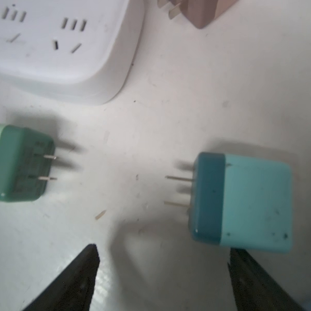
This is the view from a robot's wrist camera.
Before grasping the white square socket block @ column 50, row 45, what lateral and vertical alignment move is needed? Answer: left: 6.5 cm / up: 9.4 cm
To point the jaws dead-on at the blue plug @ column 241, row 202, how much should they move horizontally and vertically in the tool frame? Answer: right: 3.7 cm / up: 3.2 cm
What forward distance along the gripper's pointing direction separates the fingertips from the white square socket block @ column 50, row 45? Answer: about 5.7 cm
